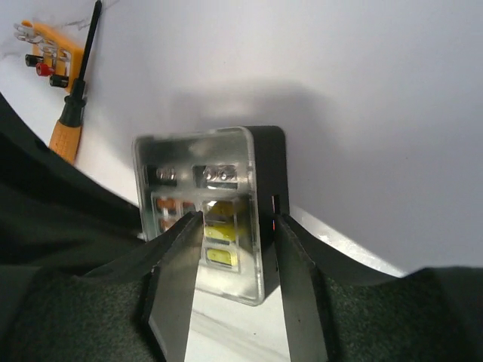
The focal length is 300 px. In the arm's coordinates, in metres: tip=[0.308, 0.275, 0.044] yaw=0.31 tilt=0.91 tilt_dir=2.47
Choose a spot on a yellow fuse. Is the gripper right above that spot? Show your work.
Yellow fuse: at (222, 256)
Where the gripper would land: (232, 218)
Gap right in the picture ~ -0.004 m
Gap up in the picture ~ -0.020 m
Picture right, in the arm's axes = (cos(yaw), sin(yaw)) = (cos(0.31), sin(0.31)) = (0.952, 0.305)
Picture up, in the arm's axes = (-sin(yaw), cos(yaw)) = (-0.305, 0.952)
Move = gap right * picture right + gap up * picture up = -0.004 * (0.952, 0.305) + (-0.020) * (-0.305, 0.952) = (0.002, -0.020) m
New position = tip + move = (0.308, 0.275) + (0.002, -0.020) = (0.310, 0.255) m
Distance to move = sqrt(0.002**2 + (-0.020)**2) = 0.02010 m
Lined up (within 0.02 m)? 0.02010 >= 0.02, so no
